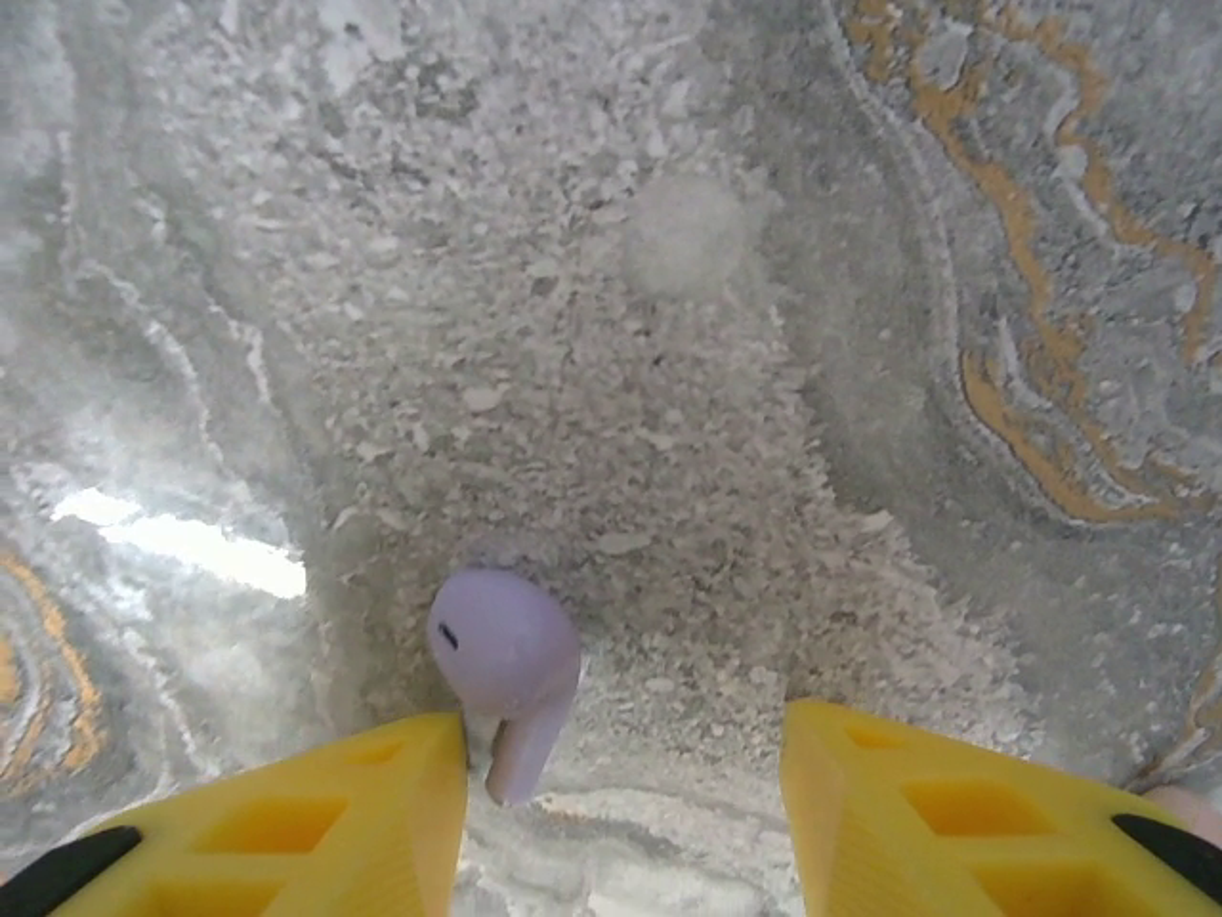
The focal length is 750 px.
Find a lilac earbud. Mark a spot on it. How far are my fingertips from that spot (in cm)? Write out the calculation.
Where the fingertips would meet: pixel (621, 741), depth ~ 9.3 cm
Lilac earbud: pixel (503, 660), depth ~ 8.1 cm
Forward = object depth - fingertip depth = 8.1 - 9.3 = -1.2 cm
Right of the fingertips ~ -1.3 cm
Down from the fingertips ~ -1.4 cm
Total distance = sqrt(forward**2 + right**2 + down**2) = sqrt((-1.2)**2 + (-1.3)**2 + (-1.4)**2) = 2.3 cm
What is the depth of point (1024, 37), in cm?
6.9
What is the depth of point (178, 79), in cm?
6.7
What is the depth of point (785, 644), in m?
0.092
